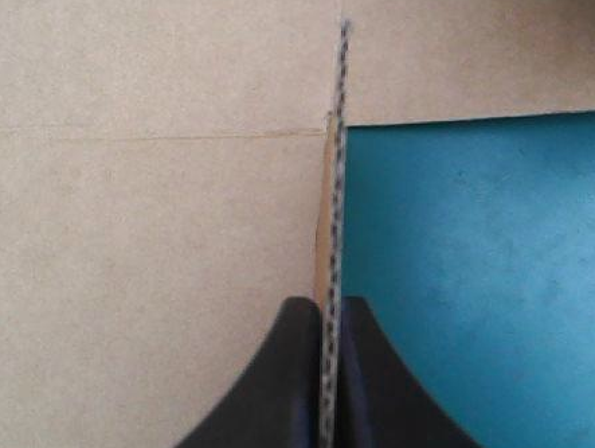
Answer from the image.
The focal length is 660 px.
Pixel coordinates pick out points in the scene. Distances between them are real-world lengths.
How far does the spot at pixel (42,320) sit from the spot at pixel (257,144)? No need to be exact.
8 cm.
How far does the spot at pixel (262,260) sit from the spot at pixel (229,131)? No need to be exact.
4 cm.
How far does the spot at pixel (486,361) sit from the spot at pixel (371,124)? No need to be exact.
7 cm.
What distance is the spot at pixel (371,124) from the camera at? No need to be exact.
18 cm.
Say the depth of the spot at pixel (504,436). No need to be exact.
16 cm.
